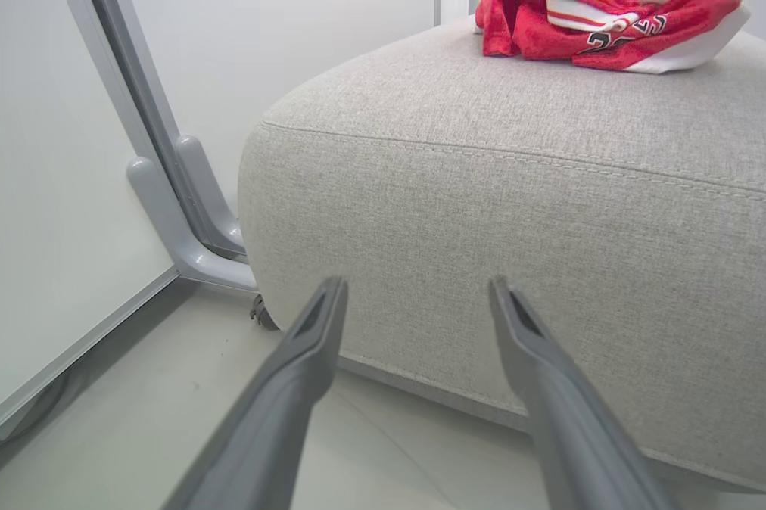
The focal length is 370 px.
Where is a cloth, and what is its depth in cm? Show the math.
Position in the image: (615, 35)
Edge pixels: (483, 36), (732, 36)
Apparent size = 732 - 483 = 249 px
Physical size: about 17.5 cm
Distance = focal length * physical size / apparent size = 370 * 17.5 / 249 = 26.0 cm
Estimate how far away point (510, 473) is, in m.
0.39
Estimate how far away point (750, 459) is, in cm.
24.7
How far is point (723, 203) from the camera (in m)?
0.19
